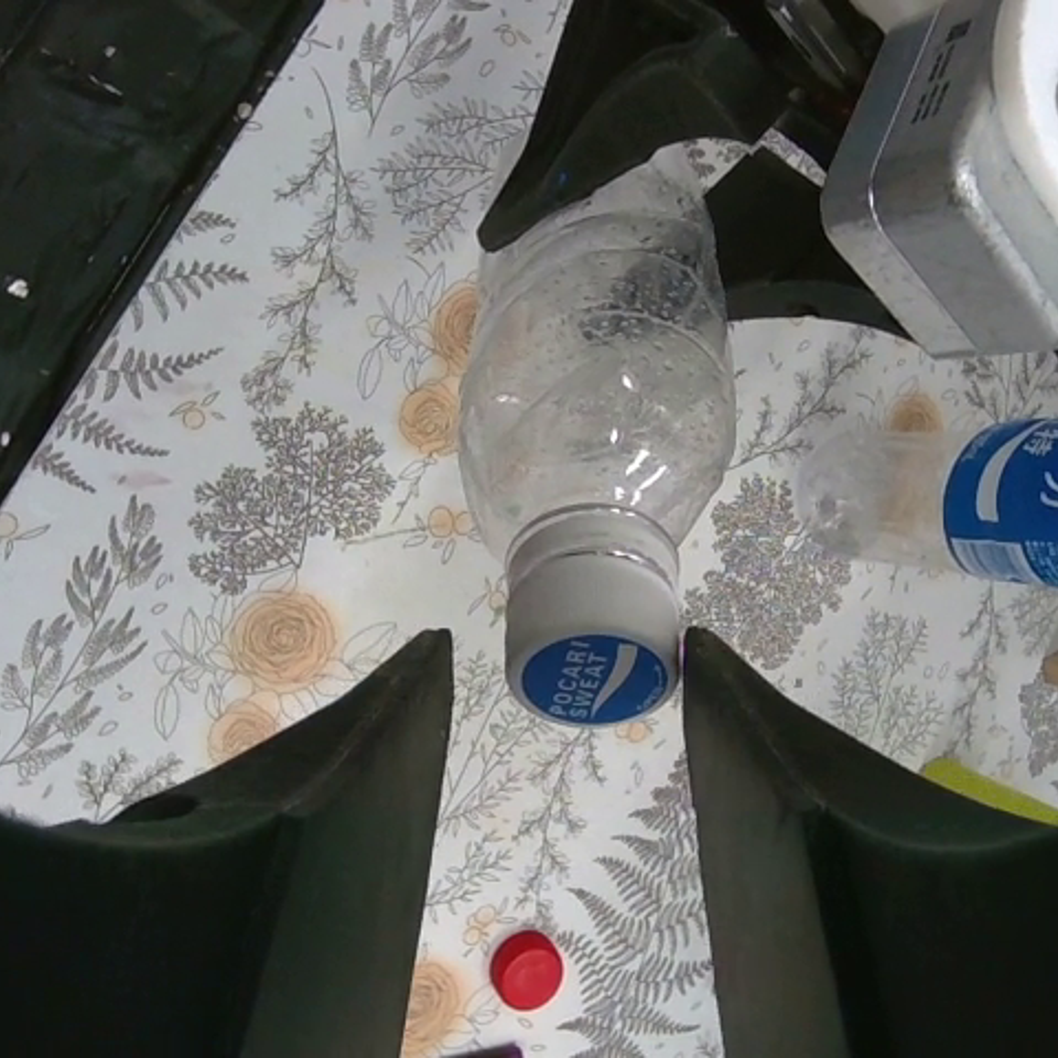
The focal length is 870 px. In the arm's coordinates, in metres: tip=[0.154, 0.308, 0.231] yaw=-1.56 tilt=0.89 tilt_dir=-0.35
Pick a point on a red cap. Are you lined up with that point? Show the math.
Red cap: pixel (525, 968)
Spot straight below the gripper: (565, 649)
Offset right in the picture: about 0.071 m (as if seen from straight overhead; perspective puts the point's pixel left of the landing spot)
Offset up in the picture: about -0.184 m
Picture right, in the arm's axes = (cos(yaw), sin(yaw)) = (cos(-1.56), sin(-1.56)) = (0.011, -1.000)
Picture up, in the arm's axes = (-sin(yaw), cos(yaw)) = (1.000, 0.011)
Move = offset right * picture right + offset up * picture up = 0.071 * (0.011, -1.000) + (-0.184) * (1.000, 0.011) = (-0.183, -0.073) m
New position = tip + move = (0.154, 0.308) + (-0.183, -0.073) = (-0.029, 0.235) m
Distance to move = sqrt((-0.183)^2 + (-0.073)^2) = 0.197 m
Lined up (within 0.02 m)? 0.197 >= 0.02, so no
